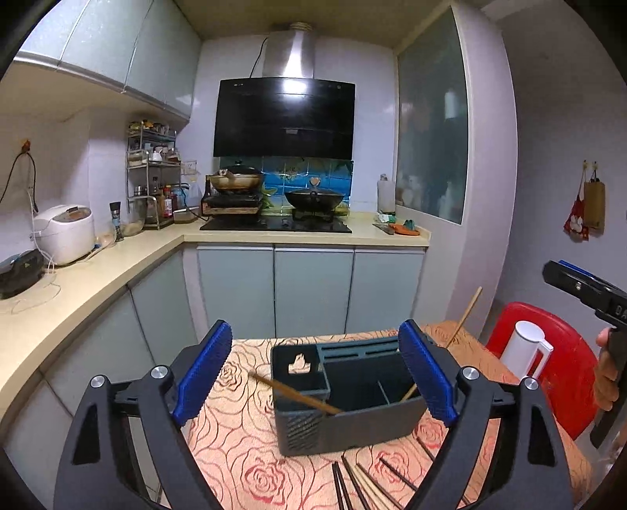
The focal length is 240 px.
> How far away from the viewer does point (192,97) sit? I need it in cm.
121.3
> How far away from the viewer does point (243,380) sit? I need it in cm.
40.1
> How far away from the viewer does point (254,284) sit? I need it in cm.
110.8
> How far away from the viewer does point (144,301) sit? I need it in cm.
68.2
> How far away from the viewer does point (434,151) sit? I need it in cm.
101.7
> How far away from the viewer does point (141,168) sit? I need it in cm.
99.7
